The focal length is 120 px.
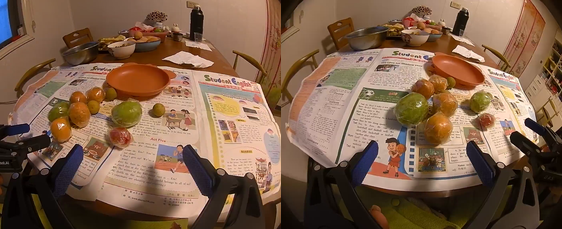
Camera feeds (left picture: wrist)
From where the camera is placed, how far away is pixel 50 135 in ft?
0.643

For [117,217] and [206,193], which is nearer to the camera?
[206,193]

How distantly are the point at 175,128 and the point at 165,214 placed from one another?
0.136 metres

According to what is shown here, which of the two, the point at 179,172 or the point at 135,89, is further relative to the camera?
the point at 135,89

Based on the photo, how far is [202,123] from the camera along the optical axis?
0.205 metres

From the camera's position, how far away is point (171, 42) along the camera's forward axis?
652 mm

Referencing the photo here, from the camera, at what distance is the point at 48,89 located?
13.06 inches

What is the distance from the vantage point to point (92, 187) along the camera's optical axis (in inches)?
5.16

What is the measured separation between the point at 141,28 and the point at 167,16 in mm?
449

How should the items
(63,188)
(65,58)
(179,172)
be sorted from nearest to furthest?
1. (63,188)
2. (179,172)
3. (65,58)

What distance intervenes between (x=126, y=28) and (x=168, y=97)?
1213 millimetres

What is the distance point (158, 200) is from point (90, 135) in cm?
14.8

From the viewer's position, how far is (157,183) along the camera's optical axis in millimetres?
138

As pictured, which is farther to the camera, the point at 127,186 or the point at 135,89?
the point at 135,89

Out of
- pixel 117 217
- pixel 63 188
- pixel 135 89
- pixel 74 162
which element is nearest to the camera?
pixel 63 188

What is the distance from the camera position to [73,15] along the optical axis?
0.944m

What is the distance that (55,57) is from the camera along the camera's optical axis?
962 millimetres

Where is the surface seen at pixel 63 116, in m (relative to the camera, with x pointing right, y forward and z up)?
(-0.137, 0.186, -0.005)

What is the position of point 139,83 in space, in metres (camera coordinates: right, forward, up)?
(-0.002, 0.298, 0.077)

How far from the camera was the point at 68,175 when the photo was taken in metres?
0.071

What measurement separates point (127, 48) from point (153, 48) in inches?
6.75

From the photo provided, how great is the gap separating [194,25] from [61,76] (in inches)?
35.36

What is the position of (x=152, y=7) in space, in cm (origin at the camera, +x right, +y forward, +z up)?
(14.3, 85.9, 103.9)
